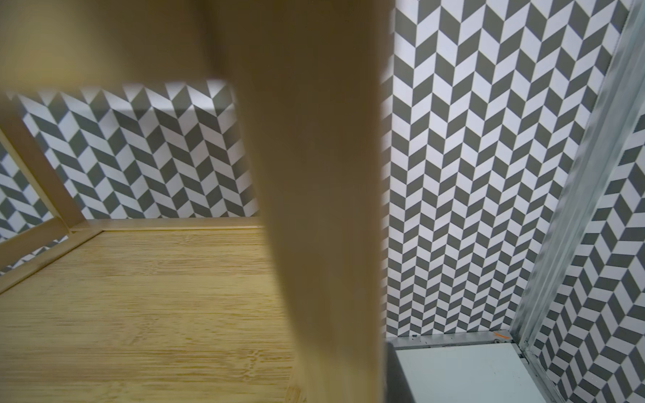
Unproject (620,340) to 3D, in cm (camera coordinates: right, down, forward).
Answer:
(41.1, 17.8, 27.8)

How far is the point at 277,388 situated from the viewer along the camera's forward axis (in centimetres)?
12.0

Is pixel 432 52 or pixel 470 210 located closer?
pixel 432 52

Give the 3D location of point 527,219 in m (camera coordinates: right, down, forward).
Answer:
(0.348, 0.028, 0.373)

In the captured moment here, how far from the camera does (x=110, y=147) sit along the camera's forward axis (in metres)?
0.372

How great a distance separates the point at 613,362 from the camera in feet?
0.944

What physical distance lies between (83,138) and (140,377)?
0.363 m

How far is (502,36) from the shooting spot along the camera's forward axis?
0.901 ft

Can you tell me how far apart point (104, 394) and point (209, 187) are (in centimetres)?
28.3

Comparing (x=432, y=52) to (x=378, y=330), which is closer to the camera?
(x=378, y=330)

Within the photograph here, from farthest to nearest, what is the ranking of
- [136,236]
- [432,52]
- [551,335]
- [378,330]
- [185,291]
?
[551,335]
[432,52]
[136,236]
[185,291]
[378,330]

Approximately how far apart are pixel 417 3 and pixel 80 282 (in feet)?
1.303

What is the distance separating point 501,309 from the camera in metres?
0.455

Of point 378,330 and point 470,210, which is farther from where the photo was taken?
point 470,210

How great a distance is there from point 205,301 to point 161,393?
0.054 m

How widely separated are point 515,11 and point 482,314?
19.00 inches

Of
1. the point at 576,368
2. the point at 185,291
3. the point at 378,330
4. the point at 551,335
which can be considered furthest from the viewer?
the point at 551,335

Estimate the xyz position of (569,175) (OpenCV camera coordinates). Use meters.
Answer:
(0.378, -0.038, 0.331)

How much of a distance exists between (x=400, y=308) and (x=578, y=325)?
0.287 m

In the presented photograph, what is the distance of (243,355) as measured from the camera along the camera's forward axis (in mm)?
137

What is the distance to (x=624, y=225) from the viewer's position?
0.273 metres

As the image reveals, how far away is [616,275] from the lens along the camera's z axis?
0.283 metres

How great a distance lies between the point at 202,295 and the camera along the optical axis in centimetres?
17.9
